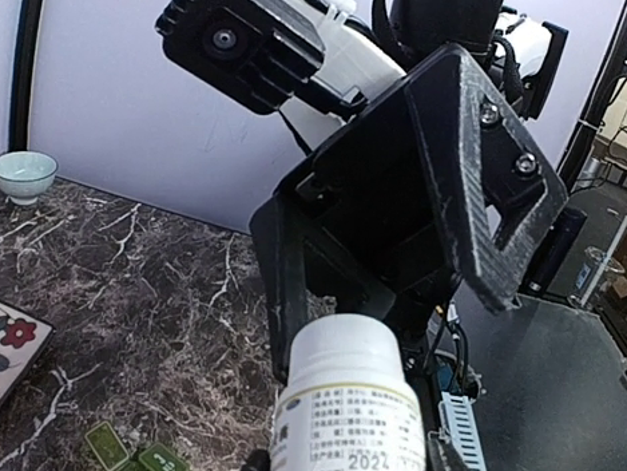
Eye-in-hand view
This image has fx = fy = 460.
- From where this photo was taken, how far away is point (130, 178) (mm)? No need to be exact. Reply in plain English.
- The camera is 813 mm from point (130, 178).
- Compute the depth of point (254, 2) in camera coordinates. Report lengths in mm. No need to be exact. Reply in plain English.
- Maybe 132 mm.
- From the camera's point of view, is point (491, 460) more than 200 mm away? (Y/N)
- Y
- the depth at point (556, 260) (mm)? No need to be exact. Reply in plain English.
- About 812 mm from the camera.
- farther from camera: point (594, 260) or point (14, 399)? Reply in plain English.
- That's point (594, 260).
- Give an estimate of the distance between point (491, 460) and point (556, 260). Report lengths in mm. No need to be exact. Reply in plain English.
- Straight line: 494 mm.
- How far is point (130, 178) to point (580, 126) (mm)? No need to be exact. Reply in plain English.
- Somewhere around 823 mm.
- Straight-line distance, point (254, 2) to point (14, 399) (mm)? No need to be exact. Reply in plain English.
- 425 mm or so.
